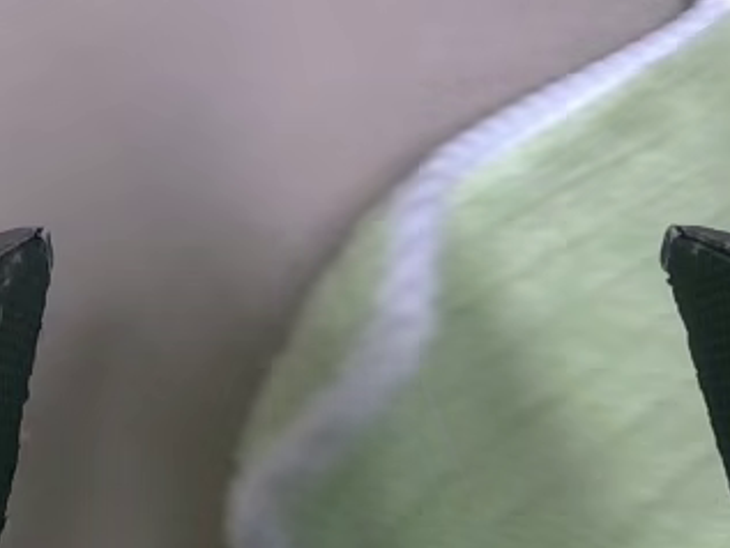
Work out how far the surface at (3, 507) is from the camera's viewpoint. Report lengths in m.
approx. 0.087 metres
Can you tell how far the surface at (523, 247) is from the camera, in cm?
approx. 20.5 centimetres
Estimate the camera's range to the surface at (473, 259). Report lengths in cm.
approx. 20.2 centimetres
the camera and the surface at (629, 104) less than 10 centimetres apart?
nope
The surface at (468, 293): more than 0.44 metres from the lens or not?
nope
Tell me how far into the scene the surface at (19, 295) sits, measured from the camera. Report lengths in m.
approx. 0.093 metres
